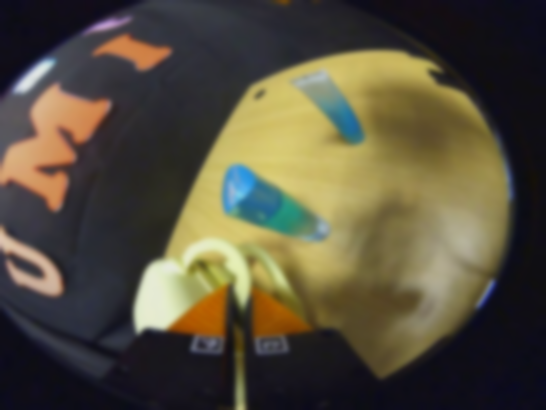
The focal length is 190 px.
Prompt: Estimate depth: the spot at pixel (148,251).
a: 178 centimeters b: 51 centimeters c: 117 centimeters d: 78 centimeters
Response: b

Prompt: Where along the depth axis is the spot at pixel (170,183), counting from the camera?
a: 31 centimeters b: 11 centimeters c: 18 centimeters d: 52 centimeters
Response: d

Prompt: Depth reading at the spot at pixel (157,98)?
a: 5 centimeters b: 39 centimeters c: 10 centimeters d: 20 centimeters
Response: b

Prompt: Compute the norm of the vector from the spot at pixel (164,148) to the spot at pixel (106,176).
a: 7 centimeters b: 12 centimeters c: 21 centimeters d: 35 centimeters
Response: c

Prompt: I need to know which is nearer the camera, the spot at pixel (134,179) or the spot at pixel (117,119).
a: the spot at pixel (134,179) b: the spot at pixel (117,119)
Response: b

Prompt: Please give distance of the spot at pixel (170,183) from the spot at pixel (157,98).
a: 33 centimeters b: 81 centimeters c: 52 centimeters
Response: a

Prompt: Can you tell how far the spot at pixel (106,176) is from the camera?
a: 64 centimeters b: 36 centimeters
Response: b

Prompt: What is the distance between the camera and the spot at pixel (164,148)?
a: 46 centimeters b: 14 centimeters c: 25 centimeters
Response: a

